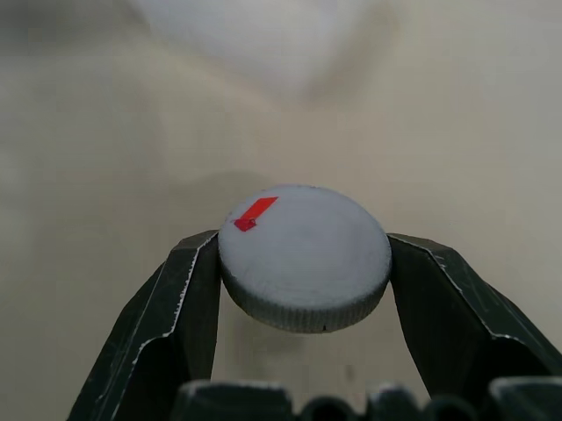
Prompt: Width of the lid please. Measure in cm.
Response: 4.3 cm

